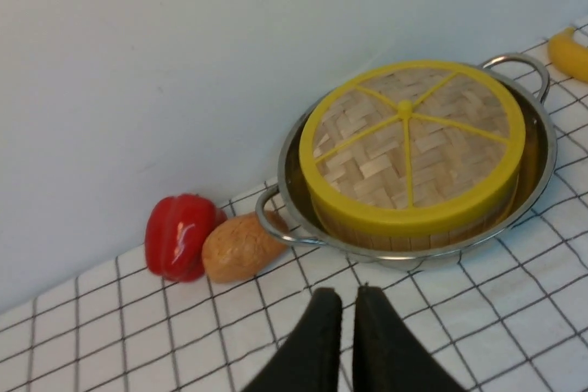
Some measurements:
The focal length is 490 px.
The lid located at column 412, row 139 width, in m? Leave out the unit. 0.207
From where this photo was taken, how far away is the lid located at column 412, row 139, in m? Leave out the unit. 0.453
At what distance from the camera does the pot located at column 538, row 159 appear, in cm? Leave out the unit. 45.8
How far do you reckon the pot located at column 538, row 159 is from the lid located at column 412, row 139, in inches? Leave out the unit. 4.7
